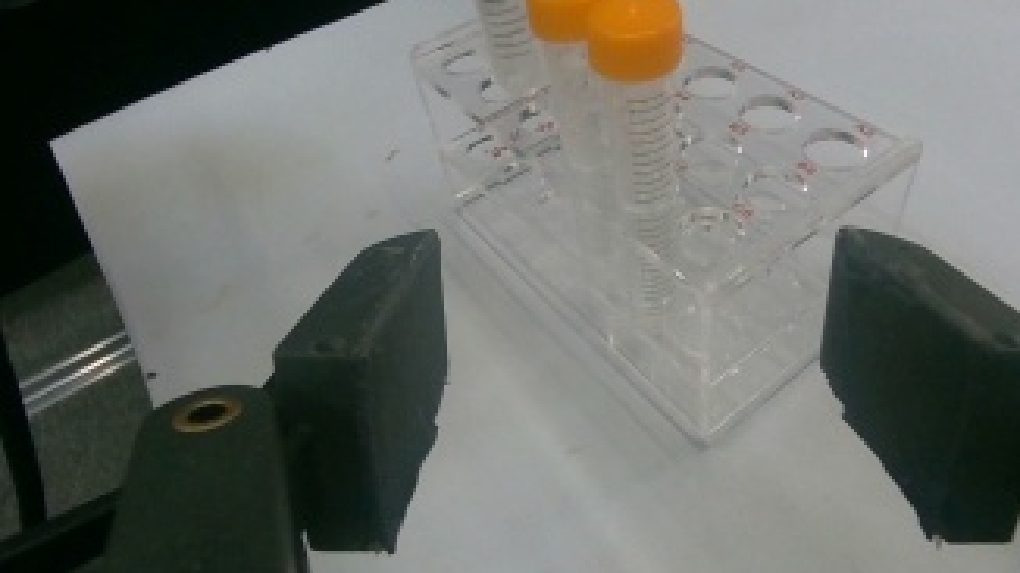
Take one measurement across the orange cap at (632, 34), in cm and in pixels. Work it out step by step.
True span: about 1.9 cm
Edge pixels: (589, 34), (680, 34)
Span in the image = 680 - 589 = 91 px
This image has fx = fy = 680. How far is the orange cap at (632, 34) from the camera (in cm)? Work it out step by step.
Distance from the camera = focal length * true span / span in the image = 680 * 1.9 / 91 = 14.2 cm
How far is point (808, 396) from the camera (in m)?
0.22
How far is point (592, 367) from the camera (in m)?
0.23
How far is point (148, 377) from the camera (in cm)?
25.0
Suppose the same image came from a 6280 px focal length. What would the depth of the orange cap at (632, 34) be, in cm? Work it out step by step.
Distance from the camera = focal length * true span / span in the image = 6280 * 1.9 / 91 = 131.1 cm
